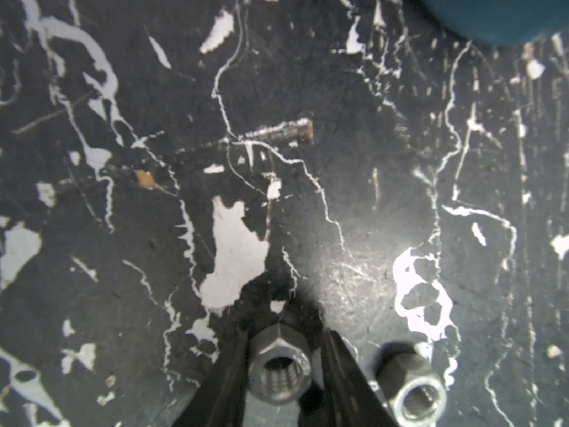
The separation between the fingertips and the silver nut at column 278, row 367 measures 0.8 cm.
